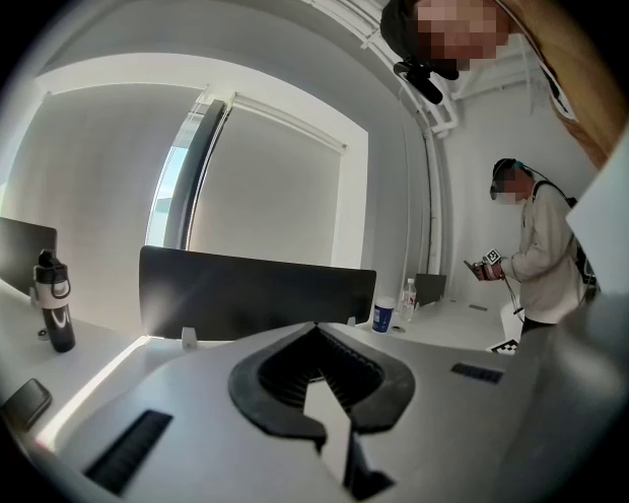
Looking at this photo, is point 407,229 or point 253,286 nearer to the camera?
point 253,286

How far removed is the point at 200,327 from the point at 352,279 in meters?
0.509

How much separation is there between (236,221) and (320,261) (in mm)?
449

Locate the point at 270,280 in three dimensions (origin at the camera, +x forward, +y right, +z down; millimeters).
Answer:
(408, -122, 80)

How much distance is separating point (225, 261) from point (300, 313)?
0.892 ft

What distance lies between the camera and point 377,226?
0.801 m

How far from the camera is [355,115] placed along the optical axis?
671 mm

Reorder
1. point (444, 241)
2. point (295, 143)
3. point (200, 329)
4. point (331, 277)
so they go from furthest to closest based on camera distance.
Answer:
point (444, 241) → point (295, 143) → point (331, 277) → point (200, 329)

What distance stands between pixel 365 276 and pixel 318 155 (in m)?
0.689

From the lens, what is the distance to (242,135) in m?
0.561

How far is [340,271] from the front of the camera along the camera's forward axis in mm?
529

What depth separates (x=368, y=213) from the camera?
71.7 cm

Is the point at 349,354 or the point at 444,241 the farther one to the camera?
the point at 444,241

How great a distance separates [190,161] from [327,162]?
0.691m

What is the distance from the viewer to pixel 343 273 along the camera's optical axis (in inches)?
21.14

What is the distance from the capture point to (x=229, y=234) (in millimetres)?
570

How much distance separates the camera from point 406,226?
998 mm

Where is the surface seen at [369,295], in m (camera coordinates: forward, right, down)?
(0.619, 0.237, 0.189)

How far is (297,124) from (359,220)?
0.617m

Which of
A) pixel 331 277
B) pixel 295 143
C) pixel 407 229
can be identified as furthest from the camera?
pixel 407 229

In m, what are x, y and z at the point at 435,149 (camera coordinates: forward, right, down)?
(1.350, 1.458, -1.235)

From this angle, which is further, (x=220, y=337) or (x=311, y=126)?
(x=311, y=126)

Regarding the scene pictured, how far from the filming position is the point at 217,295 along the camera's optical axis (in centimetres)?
34.0
